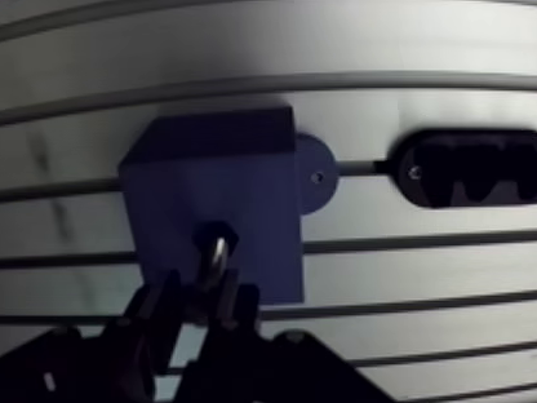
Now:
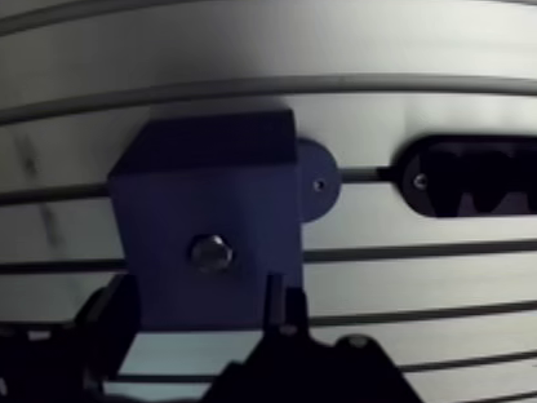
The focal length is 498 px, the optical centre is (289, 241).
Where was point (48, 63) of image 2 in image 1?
[60, 64]
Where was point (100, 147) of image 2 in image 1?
[109, 144]
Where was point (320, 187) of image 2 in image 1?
[319, 180]
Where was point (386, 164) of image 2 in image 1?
[382, 157]
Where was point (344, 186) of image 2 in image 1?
[341, 179]
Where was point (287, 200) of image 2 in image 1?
[287, 188]
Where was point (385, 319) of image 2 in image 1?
[388, 309]
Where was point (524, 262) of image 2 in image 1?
[519, 253]
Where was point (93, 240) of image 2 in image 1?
[104, 234]
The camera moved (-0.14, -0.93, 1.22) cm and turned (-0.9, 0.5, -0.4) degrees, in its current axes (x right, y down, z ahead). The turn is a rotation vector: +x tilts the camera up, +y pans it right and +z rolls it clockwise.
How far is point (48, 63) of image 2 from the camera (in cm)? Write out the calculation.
Same point in image 1: (60, 64)
Lens distortion: too large to triangulate
Estimated depth ≈ 22.1 cm
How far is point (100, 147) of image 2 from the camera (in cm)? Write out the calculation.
Same point in image 1: (109, 144)
Lens distortion: too large to triangulate
Estimated depth ≈ 24.7 cm
